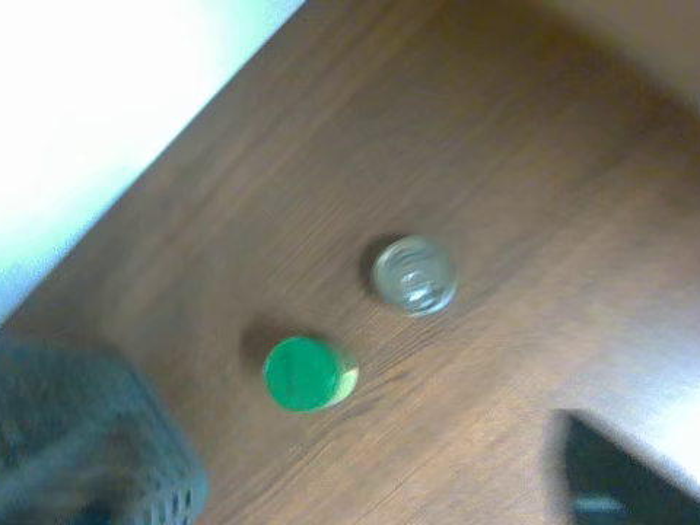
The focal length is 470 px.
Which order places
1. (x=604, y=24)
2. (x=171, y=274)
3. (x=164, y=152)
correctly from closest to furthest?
(x=604, y=24), (x=171, y=274), (x=164, y=152)

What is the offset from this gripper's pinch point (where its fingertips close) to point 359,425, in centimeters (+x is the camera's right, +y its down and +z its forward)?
(0.9, 13.0, 38.5)

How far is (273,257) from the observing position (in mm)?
542

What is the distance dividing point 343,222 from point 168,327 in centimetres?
24.5

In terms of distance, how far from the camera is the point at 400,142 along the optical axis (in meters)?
0.523

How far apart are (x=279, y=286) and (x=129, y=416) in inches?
8.10

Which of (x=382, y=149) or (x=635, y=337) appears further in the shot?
(x=382, y=149)

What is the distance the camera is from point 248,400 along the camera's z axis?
0.518 metres

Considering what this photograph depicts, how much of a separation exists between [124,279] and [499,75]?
1.655ft

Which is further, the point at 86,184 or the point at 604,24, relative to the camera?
the point at 86,184

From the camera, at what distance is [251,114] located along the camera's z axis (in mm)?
585

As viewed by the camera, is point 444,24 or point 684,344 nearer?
point 684,344

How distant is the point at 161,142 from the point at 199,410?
337 millimetres

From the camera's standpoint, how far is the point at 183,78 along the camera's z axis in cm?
55.7

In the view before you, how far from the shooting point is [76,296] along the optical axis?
61.0 centimetres

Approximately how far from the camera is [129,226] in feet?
1.989

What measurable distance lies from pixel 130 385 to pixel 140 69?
1.147 feet

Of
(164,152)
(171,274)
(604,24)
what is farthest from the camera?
(164,152)

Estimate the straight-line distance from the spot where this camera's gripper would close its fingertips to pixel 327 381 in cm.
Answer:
32.5

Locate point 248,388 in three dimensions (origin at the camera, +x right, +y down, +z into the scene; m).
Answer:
(-0.111, 0.139, 0.521)

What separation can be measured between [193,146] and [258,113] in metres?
0.096

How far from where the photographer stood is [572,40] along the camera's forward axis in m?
0.490

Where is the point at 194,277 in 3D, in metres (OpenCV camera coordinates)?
(-0.185, 0.018, 0.565)

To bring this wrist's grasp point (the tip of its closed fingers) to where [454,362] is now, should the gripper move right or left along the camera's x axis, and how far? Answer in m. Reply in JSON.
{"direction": "right", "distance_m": 0.102}

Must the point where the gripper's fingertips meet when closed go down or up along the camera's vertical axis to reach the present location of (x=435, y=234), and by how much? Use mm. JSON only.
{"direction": "up", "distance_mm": 64}

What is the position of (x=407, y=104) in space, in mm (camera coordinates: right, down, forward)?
(64, -177, 528)

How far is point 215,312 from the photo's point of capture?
21.63 inches
